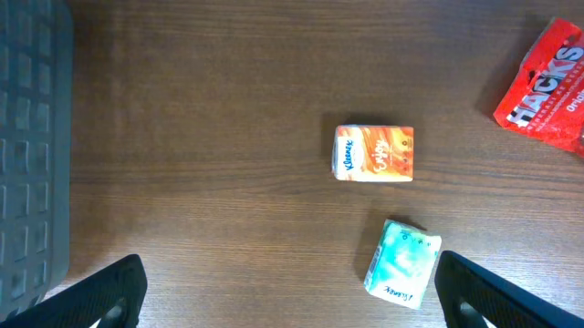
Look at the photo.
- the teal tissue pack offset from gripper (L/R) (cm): 11 to the right
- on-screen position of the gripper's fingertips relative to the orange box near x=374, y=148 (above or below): below
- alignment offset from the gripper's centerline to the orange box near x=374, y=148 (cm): 8 to the right, 4 down
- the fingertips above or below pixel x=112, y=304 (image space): above
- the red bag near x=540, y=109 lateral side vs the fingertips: right
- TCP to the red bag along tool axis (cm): 21
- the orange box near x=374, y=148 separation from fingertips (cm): 22
